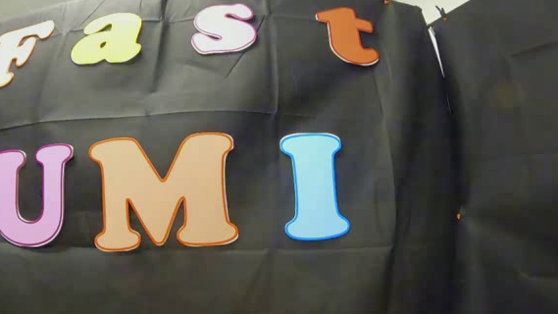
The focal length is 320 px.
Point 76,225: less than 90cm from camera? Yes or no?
yes
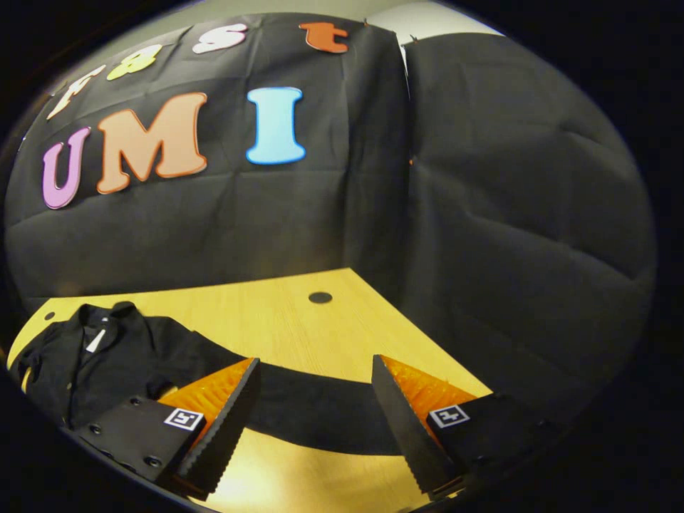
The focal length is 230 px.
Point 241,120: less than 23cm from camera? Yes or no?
no
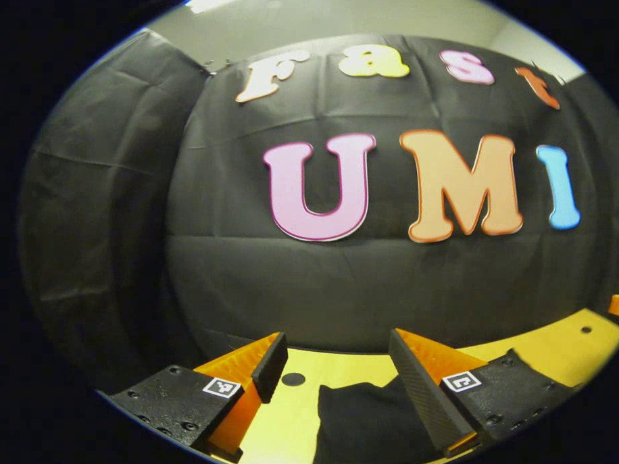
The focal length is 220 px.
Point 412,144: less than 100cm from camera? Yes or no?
yes
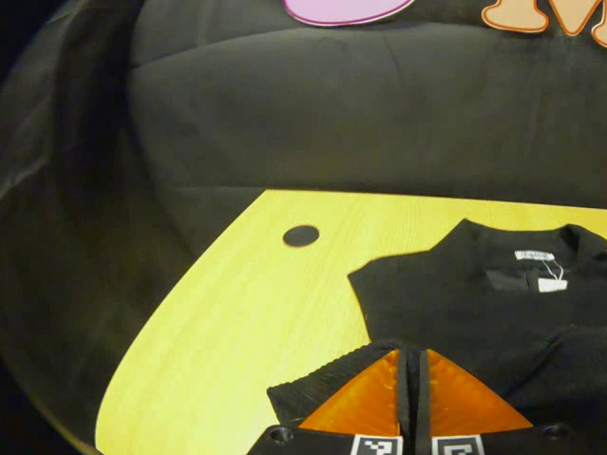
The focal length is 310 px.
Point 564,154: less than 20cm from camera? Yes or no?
no
